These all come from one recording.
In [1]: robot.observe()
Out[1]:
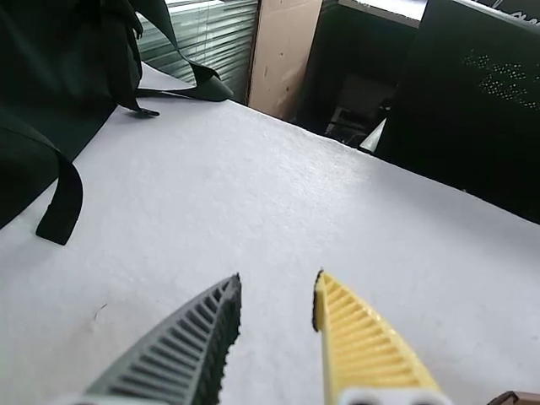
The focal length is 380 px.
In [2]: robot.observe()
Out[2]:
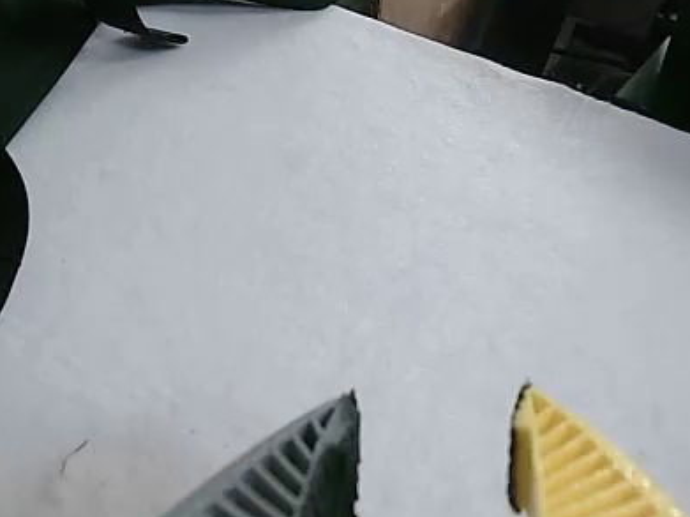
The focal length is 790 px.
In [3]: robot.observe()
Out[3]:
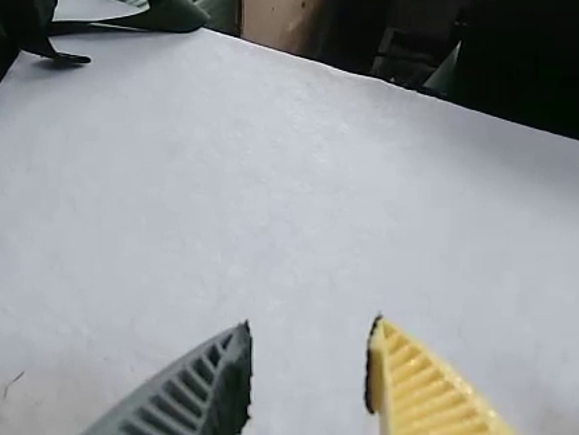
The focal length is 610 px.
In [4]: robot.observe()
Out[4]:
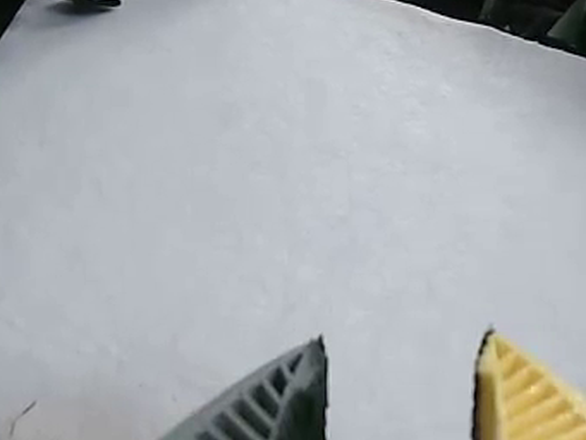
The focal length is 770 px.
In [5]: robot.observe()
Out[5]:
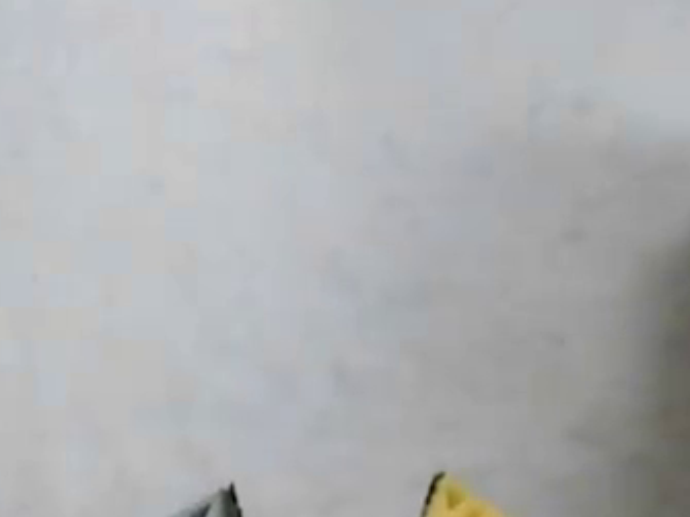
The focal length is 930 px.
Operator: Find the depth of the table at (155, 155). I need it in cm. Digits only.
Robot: 27.8
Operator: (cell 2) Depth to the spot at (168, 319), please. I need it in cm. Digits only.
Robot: 31.2
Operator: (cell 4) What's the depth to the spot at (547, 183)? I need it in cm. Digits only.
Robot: 36.5
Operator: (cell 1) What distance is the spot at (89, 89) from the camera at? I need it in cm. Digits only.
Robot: 40.8
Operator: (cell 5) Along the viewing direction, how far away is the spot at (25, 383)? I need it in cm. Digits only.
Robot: 23.2
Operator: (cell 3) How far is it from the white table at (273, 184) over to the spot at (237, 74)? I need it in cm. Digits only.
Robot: 13.5
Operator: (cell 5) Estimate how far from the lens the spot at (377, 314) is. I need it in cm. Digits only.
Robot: 23.0
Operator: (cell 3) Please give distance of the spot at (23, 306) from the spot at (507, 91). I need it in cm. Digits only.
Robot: 46.3
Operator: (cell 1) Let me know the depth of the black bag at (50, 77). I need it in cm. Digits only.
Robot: 35.8
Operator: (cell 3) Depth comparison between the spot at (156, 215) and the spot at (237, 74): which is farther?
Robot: spot at (237, 74)
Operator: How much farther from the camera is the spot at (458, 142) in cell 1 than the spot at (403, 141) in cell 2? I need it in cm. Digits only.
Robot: 11.0
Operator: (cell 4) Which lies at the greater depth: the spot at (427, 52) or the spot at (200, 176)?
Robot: spot at (427, 52)
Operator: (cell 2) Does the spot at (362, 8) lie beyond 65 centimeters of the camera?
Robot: Yes
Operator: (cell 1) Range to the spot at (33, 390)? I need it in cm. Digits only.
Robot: 21.4
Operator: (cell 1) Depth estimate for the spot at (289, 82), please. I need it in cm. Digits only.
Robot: 124.0
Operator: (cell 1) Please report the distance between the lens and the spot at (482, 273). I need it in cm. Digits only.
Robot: 35.4
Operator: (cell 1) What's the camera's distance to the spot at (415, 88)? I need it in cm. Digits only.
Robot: 51.6
